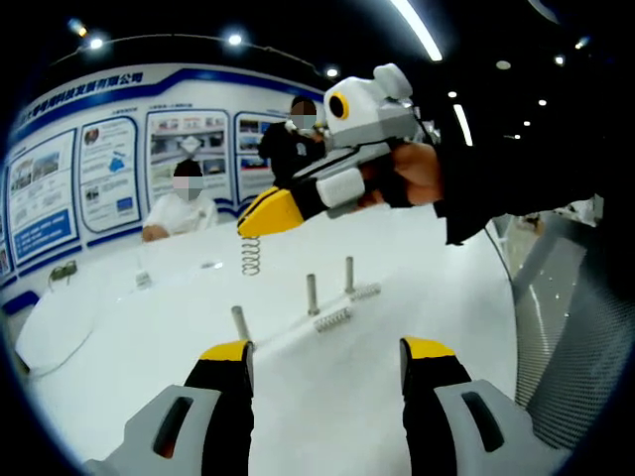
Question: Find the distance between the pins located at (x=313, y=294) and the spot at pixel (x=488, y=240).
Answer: roughly 62.6 centimeters

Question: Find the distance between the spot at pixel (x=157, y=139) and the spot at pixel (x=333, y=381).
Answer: roughly 228.1 centimeters

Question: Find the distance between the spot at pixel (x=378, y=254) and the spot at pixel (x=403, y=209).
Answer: roughly 78.3 centimeters

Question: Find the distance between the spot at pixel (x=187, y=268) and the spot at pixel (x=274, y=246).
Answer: roughly 25.2 centimeters

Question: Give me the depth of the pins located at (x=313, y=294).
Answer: About 26.5 centimeters from the camera.

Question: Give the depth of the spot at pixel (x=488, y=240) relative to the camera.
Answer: It's 53.6 centimeters away.

